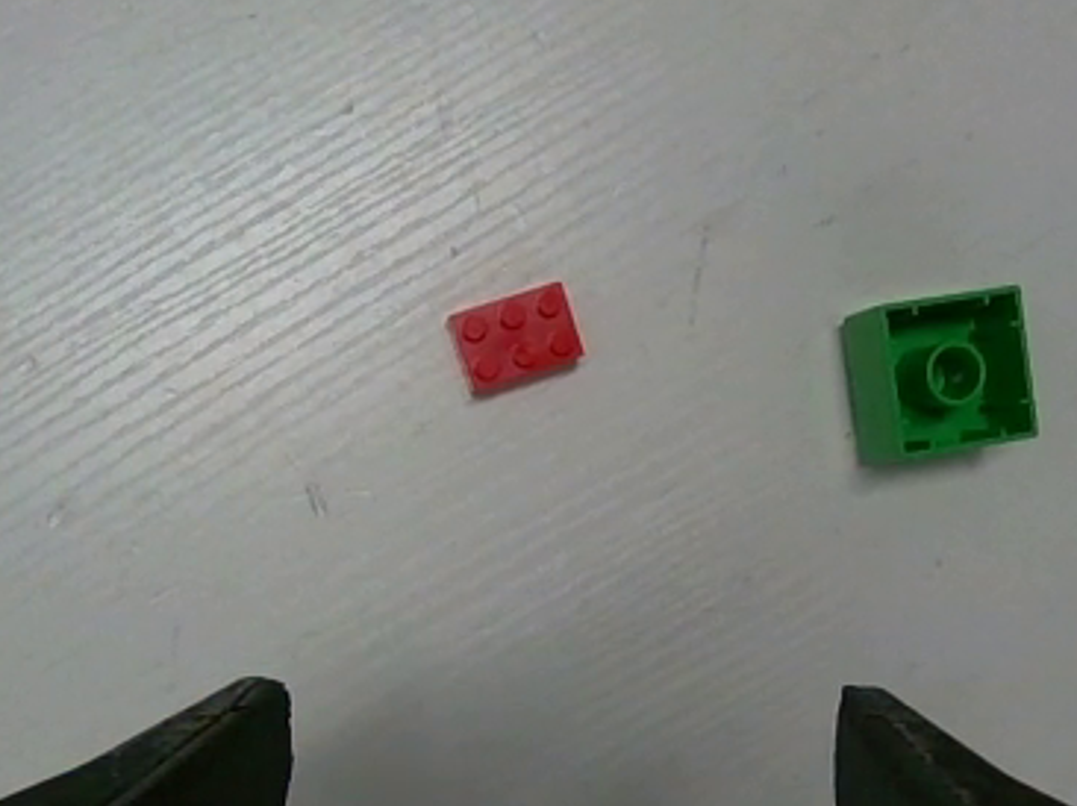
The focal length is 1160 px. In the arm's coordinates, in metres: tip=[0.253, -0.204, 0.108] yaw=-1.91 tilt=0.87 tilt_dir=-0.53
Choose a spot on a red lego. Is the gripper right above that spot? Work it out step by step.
Red lego: pixel (513, 342)
Where the gripper would land: (479, 640)
Gap right in the image ≈ 0.006 m
Gap up in the image ≈ 0.061 m
Image right, in the arm's axes = (cos(yaw), sin(yaw)) = (cos(-1.91), sin(-1.91)) = (-0.333, -0.943)
Image up, in the arm's axes = (-sin(yaw), cos(yaw)) = (0.943, -0.333)
Move = gap right × image right + gap up × image up = 0.006 × (-0.333, -0.943) + 0.061 × (0.943, -0.333) = (0.056, -0.026) m
Target = tip + move = (0.253, -0.204) + (0.056, -0.026) = (0.309, -0.230) m
Length of the move = √(0.056² + (-0.026)²) = 0.062 m
Lined up (within 0.02 m)? 0.062 ≥ 0.02, so no
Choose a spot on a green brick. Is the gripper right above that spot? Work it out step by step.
Green brick: pixel (937, 372)
Where the gripper would land: (479, 640)
Gap right in the image ≈ 0.097 m
Gap up in the image ≈ 0.058 m
Image right, in the arm's axes = (cos(yaw), sin(yaw)) = (cos(-1.91), sin(-1.91)) = (-0.333, -0.943)
Image up, in the arm's axes = (-sin(yaw), cos(yaw)) = (0.943, -0.333)
Move = gap right × image right + gap up × image up = 0.097 × (-0.333, -0.943) + 0.058 × (0.943, -0.333) = (0.022, -0.111) m
Target = tip + move = (0.253, -0.204) + (0.022, -0.111) = (0.275, -0.315) m
Length of the move = √(0.022² + (-0.111)²) = 0.113 m
Lined up (within 0.02 m)? 0.113 ≥ 0.02, so no
